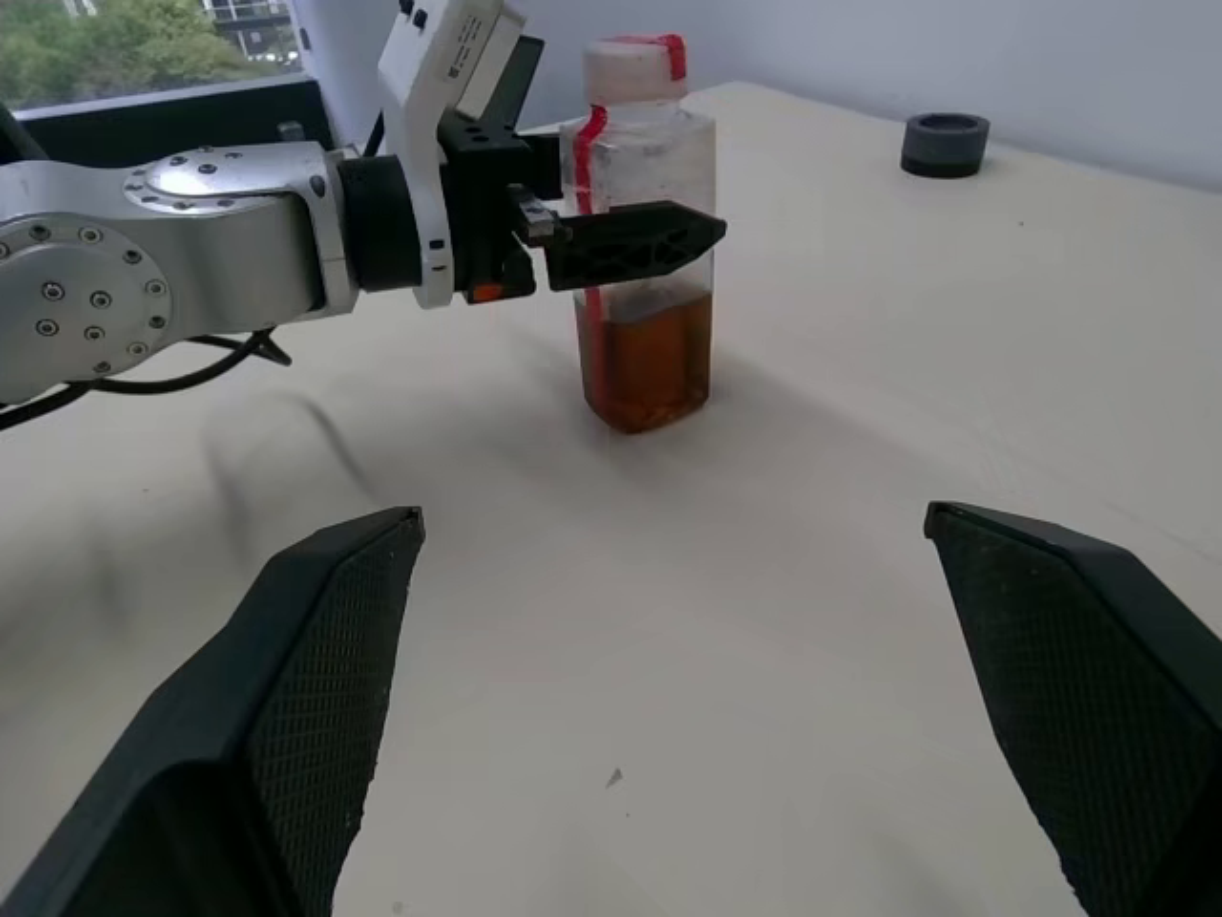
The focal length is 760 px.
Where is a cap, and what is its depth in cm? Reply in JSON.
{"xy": [631, 67], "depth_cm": 27.3}
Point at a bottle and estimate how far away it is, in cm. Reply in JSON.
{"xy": [642, 151], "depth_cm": 28.3}
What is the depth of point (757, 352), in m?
0.410
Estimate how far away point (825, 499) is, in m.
0.315
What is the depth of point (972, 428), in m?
0.346
